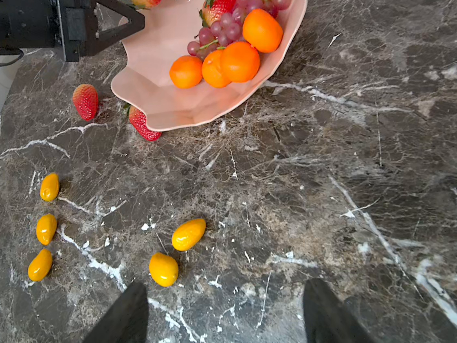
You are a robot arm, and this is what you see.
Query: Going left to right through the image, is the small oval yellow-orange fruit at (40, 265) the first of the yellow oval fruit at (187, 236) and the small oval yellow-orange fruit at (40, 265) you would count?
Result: yes
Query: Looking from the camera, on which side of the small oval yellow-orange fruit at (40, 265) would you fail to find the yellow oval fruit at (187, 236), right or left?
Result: left
